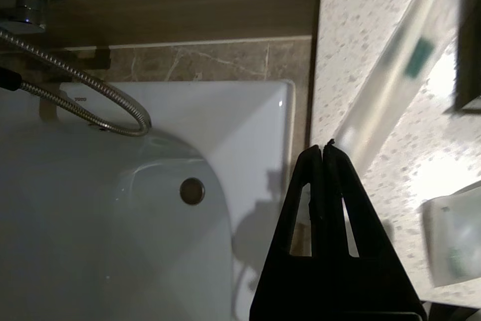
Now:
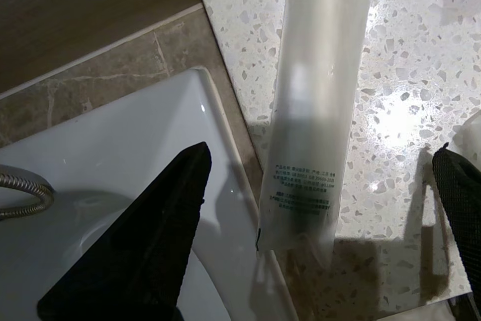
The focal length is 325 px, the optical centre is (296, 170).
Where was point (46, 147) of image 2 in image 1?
[157, 93]
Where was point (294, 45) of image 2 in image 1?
[354, 116]
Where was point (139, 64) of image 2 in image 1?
[248, 61]
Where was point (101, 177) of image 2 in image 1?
[186, 131]
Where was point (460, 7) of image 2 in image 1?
[454, 134]
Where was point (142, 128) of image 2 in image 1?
[230, 108]
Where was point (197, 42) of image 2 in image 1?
[296, 62]
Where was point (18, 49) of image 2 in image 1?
[175, 23]
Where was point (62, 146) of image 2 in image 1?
[169, 98]
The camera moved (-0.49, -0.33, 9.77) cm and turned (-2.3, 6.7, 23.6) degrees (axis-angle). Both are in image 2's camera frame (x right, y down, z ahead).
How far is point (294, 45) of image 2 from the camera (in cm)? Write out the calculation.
Same point in image 1: (354, 116)
Lens distortion: small
With the camera's turn undone = (354, 116) rotated by (2.3, -6.7, -23.6) degrees = (288, 92)
Shift in y = 92 - 45 = 47 px
Pixels from centre = 92 - 170 = -78 px
Depth = (focal length * move down - pixels from centre * move ahead) / shift = (325 * (-0.33) - (-78) * 9.77) / 47 = (-107.25 - (-762.06)) / 47 = 654.81 / 47 = 13.9 cm
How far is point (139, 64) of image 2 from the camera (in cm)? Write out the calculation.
Same point in image 1: (248, 61)
Lens distortion: small
With the camera's turn undone = (248, 61) rotated by (2.3, -6.7, -23.6) degrees = (164, 81)
Shift in x = 164 - 139 = 25 px
Pixels from centre = 164 - 296 = -132 px
Depth = (focal length * move right - pixels from centre * move ahead) / shift = (325 * (-0.49) - (-132) * 9.77) / 25 = (-159.25 - (-1289.64)) / 25 = 1130.39 / 25 = 45.2 cm
